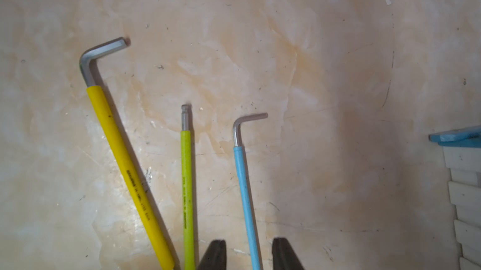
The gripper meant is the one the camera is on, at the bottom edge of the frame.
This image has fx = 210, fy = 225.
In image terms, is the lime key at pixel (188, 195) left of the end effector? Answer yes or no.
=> Yes
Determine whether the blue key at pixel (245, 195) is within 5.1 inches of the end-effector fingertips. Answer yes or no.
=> Yes
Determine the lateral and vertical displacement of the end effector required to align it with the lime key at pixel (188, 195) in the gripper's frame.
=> Left: 1.8 inches; down: 0.8 inches
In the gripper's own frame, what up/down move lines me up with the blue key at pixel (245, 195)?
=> Down: 1.0 inches
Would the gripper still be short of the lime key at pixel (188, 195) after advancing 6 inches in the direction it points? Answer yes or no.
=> No
